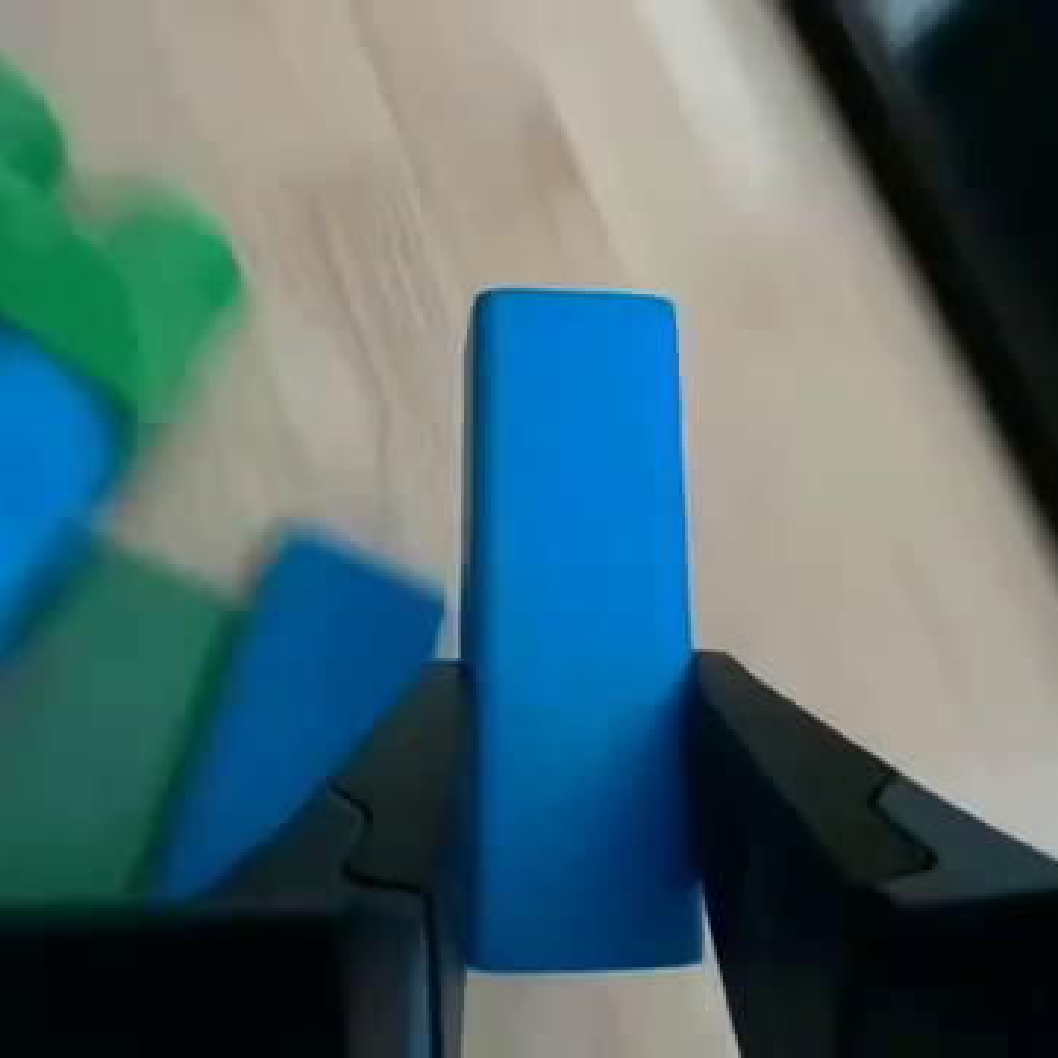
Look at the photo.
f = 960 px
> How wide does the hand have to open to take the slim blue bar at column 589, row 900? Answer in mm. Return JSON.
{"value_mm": 24}
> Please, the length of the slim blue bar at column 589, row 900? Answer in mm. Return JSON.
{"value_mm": 73}
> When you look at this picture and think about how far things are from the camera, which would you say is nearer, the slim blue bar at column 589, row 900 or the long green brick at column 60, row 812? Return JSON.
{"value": "slim blue bar"}
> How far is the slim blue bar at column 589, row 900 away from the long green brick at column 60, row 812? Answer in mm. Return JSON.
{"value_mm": 66}
